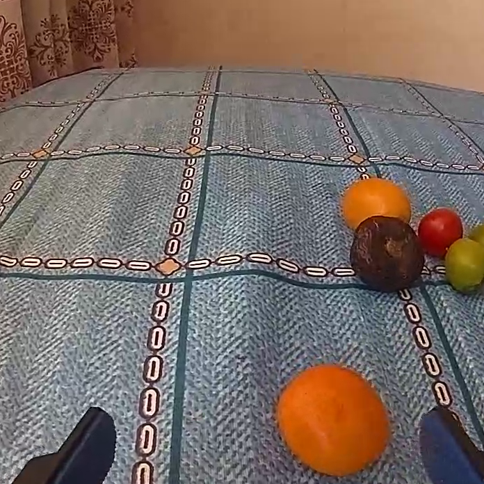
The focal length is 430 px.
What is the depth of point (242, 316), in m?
0.196
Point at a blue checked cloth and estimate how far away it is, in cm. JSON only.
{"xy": [135, 245], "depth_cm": 23.0}
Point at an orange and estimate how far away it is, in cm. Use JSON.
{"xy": [332, 421], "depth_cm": 13.7}
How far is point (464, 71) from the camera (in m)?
1.065
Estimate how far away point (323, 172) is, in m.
0.304
